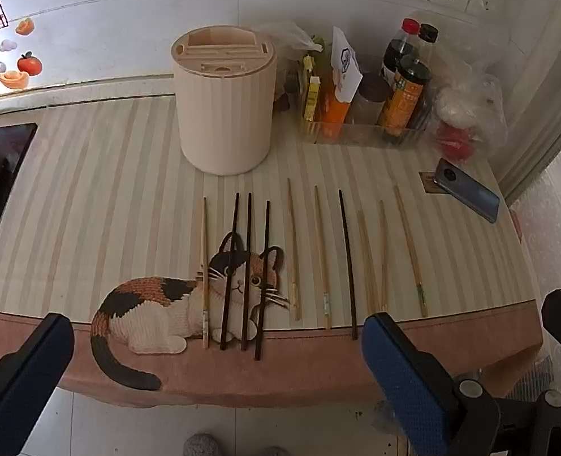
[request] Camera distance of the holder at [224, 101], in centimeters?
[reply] Maybe 42.0 centimetres.
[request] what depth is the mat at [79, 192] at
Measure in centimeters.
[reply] The mat at [79, 192] sits about 49.9 centimetres away.
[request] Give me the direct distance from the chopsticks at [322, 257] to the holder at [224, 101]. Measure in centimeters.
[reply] It comes to 26.3 centimetres.
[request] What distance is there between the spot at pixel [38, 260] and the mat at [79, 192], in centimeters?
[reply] 13.6 centimetres or so.
